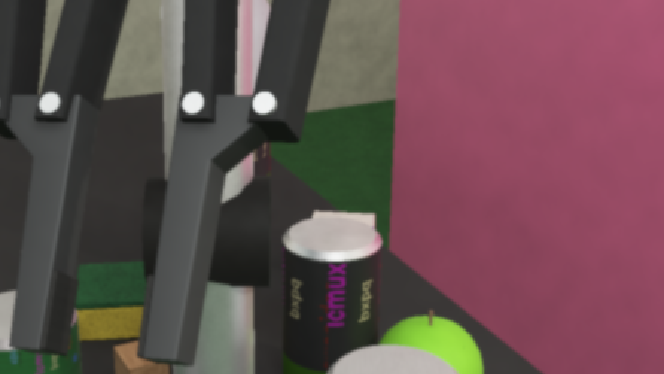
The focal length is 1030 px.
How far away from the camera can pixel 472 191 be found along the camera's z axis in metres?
1.442

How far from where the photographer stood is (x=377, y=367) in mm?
555

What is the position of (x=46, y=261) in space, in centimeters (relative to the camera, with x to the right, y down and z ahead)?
(-5.8, 1.5, 20.7)

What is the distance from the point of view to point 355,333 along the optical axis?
682 mm

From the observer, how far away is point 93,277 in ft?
2.663

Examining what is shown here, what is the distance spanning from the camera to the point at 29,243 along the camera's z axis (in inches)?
8.24

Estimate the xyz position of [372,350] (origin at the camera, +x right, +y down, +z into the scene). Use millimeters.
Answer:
(23, 91, 571)

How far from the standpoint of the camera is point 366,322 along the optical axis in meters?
0.686

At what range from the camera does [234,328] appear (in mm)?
540

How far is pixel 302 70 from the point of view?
0.687 ft

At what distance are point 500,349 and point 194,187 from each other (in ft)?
2.031

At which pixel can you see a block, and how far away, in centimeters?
(139,371), 71.2 centimeters
